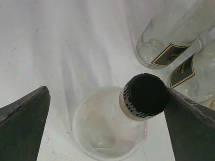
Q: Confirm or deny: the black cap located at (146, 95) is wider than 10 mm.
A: Yes
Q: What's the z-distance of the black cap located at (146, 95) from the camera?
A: Somewhere near 13.3 cm.
